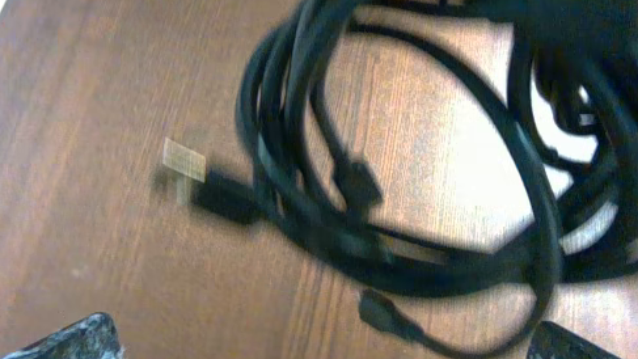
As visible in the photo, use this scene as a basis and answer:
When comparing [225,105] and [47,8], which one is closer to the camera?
[225,105]

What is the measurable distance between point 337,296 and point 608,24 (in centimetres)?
27.8

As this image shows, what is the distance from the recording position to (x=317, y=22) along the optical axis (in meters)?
0.101

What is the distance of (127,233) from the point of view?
1.219ft

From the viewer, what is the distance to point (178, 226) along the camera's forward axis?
368 mm

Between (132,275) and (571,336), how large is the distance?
0.348 metres

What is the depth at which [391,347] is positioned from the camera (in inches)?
12.34

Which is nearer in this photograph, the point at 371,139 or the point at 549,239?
the point at 549,239

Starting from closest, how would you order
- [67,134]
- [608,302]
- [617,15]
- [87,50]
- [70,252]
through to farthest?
[617,15]
[608,302]
[70,252]
[67,134]
[87,50]

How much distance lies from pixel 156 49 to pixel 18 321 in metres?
0.277

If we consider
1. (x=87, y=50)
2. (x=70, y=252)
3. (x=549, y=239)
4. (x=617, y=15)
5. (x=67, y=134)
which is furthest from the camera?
(x=87, y=50)

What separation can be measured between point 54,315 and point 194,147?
18.2cm

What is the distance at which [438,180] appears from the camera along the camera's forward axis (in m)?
0.354

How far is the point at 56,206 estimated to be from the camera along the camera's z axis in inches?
15.31

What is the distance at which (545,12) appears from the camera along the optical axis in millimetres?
89

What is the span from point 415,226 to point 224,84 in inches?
8.79

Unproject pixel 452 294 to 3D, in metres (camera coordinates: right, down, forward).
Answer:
(0.037, 0.032, 0.116)

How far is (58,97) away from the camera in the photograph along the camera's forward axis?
1.413ft

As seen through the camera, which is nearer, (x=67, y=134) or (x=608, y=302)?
(x=608, y=302)

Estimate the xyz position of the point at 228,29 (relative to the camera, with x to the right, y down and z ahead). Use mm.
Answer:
(-91, -151, 435)

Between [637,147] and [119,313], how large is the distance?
365 millimetres

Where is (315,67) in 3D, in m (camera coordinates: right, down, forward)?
(-0.001, -0.028, 0.108)

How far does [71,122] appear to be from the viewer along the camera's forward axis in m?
0.419
